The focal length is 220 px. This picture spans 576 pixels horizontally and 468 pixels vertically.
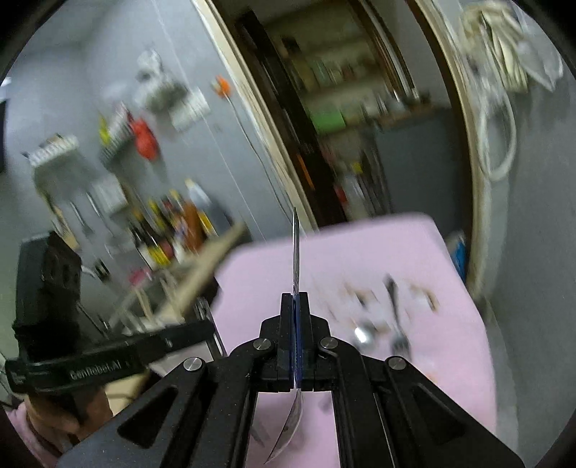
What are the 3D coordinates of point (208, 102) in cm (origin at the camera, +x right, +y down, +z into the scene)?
(-27.9, -48.7, 61.9)

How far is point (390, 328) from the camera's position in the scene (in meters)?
0.270

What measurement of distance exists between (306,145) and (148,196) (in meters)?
1.048

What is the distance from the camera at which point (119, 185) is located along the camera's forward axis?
0.777 m

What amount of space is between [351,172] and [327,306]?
5.349 feet

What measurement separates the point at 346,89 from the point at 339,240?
5.698ft

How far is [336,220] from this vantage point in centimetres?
162.7

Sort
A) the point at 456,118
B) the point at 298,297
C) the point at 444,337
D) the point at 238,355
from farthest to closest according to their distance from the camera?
the point at 456,118 → the point at 444,337 → the point at 298,297 → the point at 238,355

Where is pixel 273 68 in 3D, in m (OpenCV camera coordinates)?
(-0.113, -1.200, 1.171)

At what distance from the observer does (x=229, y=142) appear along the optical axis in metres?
0.696

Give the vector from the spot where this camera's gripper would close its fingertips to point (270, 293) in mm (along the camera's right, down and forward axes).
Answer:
(-39, 66, 310)

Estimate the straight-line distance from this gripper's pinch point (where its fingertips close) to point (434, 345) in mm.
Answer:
219

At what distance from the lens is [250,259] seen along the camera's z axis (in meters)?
0.524

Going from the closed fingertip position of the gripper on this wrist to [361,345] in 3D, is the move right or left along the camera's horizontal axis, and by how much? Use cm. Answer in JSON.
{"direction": "right", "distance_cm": 9.7}

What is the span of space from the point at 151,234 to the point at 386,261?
858 mm

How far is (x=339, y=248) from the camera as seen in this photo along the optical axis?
459 mm

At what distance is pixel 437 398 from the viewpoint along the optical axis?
0.144ft

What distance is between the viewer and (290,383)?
6.7 cm

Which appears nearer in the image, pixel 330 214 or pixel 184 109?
pixel 184 109

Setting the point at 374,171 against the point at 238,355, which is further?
the point at 374,171

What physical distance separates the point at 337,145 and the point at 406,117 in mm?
1077

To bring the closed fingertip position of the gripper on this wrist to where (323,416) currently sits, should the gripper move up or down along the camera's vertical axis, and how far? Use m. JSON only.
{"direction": "down", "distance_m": 0.167}

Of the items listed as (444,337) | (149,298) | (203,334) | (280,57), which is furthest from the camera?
(280,57)

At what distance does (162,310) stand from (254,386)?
2.012 feet

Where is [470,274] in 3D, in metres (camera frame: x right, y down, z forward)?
(0.866, 0.152, 0.789)

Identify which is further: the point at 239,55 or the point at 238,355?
the point at 239,55

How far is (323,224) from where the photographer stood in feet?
3.131
